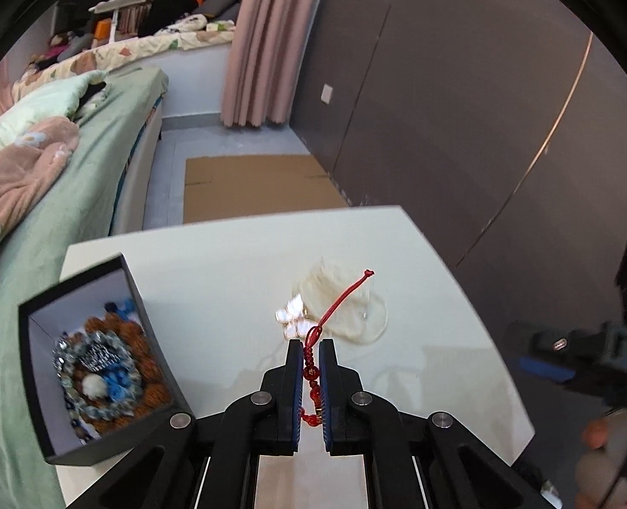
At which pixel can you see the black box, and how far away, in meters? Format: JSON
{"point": [93, 353], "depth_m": 0.126}
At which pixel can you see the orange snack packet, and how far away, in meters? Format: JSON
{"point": null, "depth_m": null}
